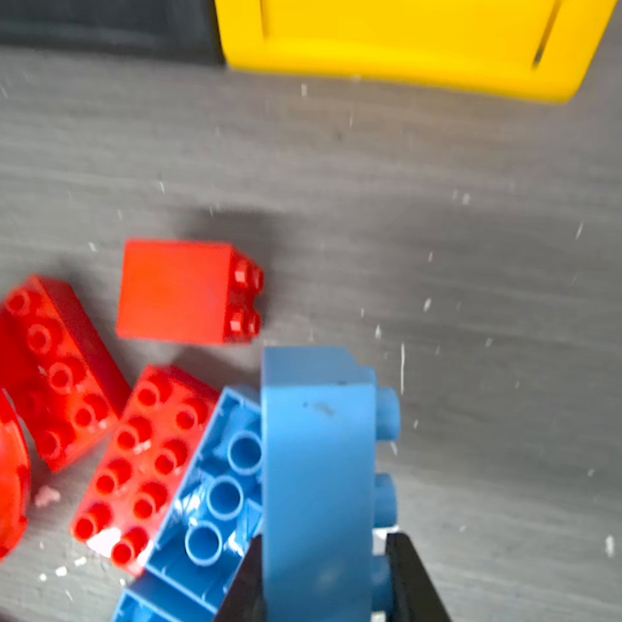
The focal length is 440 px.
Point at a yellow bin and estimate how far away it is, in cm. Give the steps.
Position in the image: (326, 17)
Endpoints: (216, 7), (614, 7)
Size in pixels = 614 - 216 = 398 px
Actual size ≈ 11.9 cm
Depth = focal length * actual size / size in pixels = 440 * 11.9 / 398 = 13.2 cm
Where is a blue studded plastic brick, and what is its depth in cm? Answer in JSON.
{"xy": [330, 411], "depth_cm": 7.1}
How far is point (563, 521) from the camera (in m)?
0.16
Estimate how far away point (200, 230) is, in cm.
18.1
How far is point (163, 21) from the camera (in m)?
0.14
